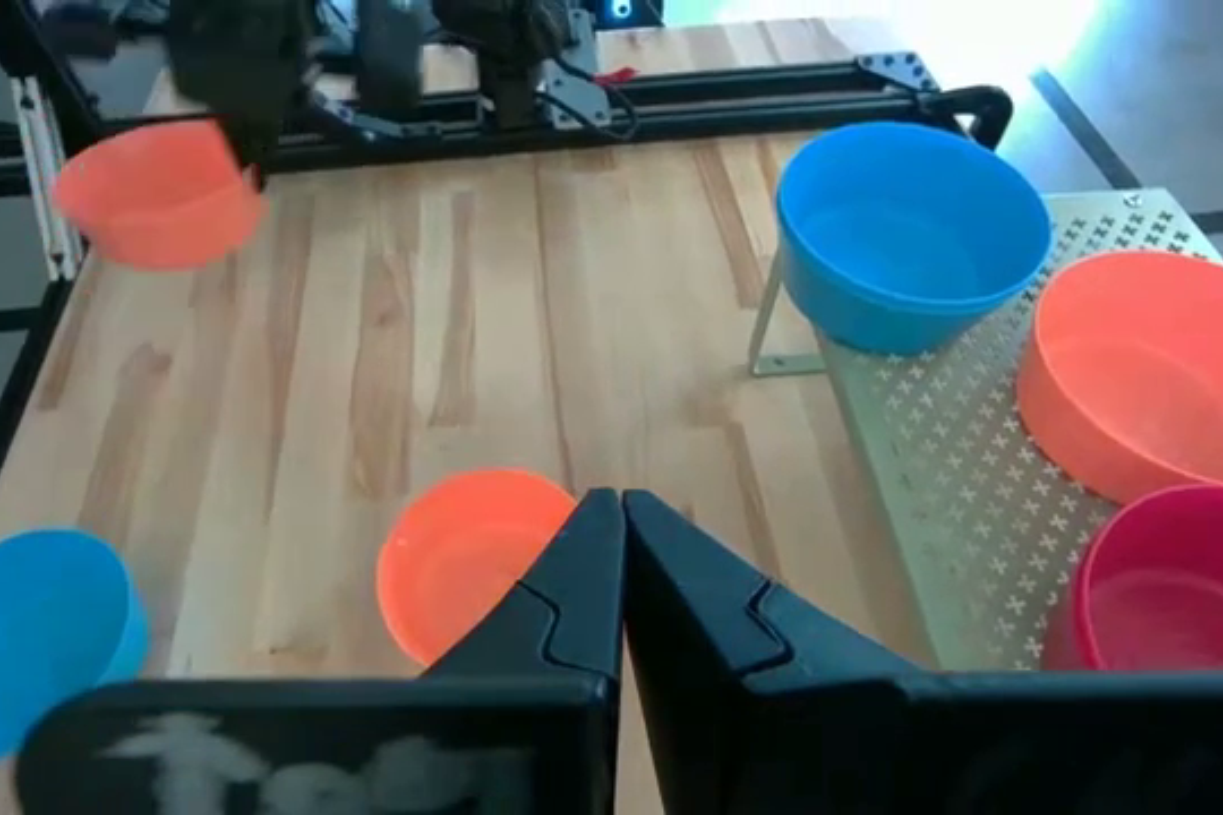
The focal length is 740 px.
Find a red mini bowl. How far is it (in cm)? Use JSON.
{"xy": [1181, 592], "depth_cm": 27.3}
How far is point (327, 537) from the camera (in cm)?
45.6
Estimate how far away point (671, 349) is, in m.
0.532
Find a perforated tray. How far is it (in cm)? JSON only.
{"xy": [999, 519], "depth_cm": 30.3}
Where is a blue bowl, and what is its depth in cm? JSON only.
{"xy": [913, 216], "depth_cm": 37.6}
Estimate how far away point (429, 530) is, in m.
0.427
